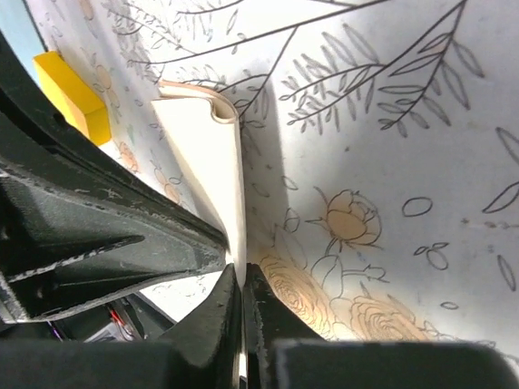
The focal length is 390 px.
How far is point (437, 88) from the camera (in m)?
0.070
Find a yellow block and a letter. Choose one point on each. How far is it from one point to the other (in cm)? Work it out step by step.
Yellow block: at (70, 91), depth ≈ 19.3 cm
Letter: at (208, 154), depth ≈ 13.4 cm
Gap in the image plane ≈ 8.5 cm
Depth gap = 19.3 - 13.4 = 5.9 cm
Straight-line distance = √(gap in the image plane² + depth gap²) = √(8.5² + 5.9²) = 10.3 cm
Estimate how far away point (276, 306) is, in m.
0.099
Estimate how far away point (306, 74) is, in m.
0.091
